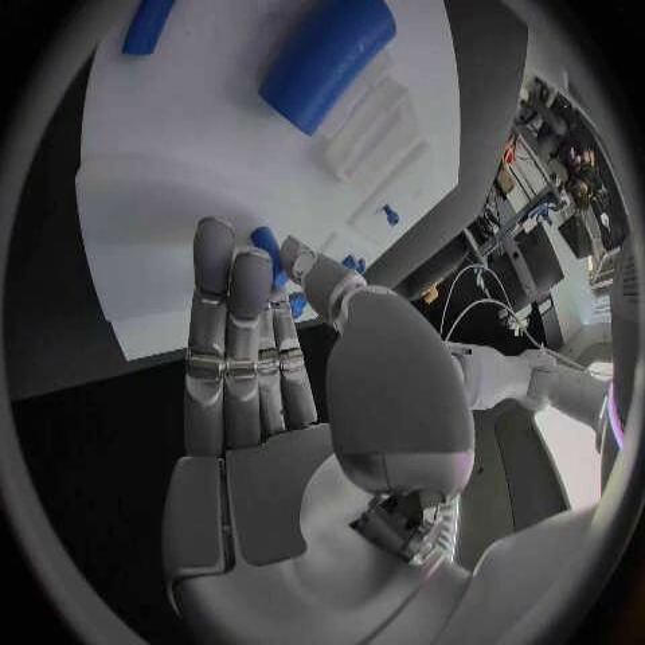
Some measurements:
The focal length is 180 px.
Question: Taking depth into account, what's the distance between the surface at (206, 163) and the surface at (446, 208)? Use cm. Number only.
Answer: 41.4

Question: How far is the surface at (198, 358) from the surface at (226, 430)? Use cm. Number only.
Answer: 3.3

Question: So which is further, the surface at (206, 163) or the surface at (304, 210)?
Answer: surface at (304, 210)

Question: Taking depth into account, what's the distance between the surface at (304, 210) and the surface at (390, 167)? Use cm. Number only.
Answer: 9.2

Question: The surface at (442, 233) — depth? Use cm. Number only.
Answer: 41.3

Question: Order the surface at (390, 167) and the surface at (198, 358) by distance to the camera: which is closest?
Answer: surface at (198, 358)

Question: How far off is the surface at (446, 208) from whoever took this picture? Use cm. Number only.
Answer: 29.1

